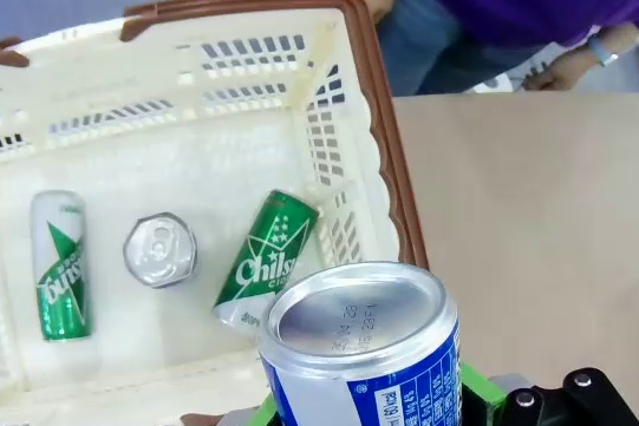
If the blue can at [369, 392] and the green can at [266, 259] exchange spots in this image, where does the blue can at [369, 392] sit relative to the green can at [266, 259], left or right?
Left.
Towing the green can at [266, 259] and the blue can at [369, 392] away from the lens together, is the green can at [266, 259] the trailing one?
No.
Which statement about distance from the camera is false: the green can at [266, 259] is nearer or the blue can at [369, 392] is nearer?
The green can is nearer.
